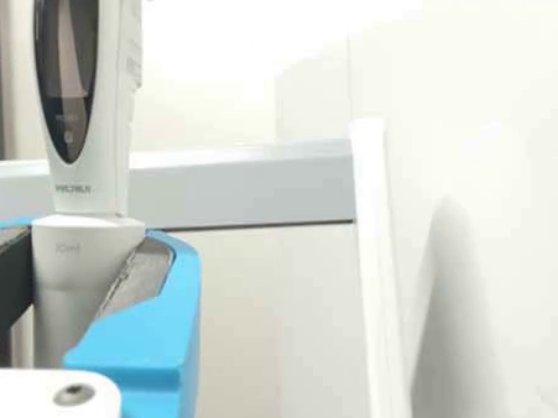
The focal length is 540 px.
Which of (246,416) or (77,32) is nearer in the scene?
(77,32)

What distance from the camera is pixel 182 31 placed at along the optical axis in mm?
1110

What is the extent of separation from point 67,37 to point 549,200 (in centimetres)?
25.0

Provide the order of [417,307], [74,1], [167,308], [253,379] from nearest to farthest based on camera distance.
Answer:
[167,308] < [74,1] < [417,307] < [253,379]

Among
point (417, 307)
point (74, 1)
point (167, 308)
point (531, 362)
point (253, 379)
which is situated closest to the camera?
point (167, 308)

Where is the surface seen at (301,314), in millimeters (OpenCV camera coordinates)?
(21, 102, 526)

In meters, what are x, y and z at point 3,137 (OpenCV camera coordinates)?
(-0.591, -0.153, 1.130)

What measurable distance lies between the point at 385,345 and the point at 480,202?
0.336ft

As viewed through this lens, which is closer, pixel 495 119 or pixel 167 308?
pixel 167 308

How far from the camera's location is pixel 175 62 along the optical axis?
1.114 metres

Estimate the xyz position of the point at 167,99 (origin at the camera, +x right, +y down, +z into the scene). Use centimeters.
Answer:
(-23.4, -23.1, 111.9)

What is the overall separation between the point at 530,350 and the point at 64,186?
0.264 metres

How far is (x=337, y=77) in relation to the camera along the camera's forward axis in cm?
45.2

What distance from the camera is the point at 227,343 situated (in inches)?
44.28

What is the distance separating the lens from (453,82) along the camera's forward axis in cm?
33.6

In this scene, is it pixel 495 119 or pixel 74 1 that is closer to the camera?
pixel 74 1

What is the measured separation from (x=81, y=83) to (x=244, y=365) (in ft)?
3.491

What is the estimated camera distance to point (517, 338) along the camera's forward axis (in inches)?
11.97

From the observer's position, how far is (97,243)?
0.397 ft

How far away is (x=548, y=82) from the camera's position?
28.1 cm

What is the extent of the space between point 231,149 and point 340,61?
0.164 meters

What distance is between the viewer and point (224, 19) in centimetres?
110.1

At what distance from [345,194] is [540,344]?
0.126 m
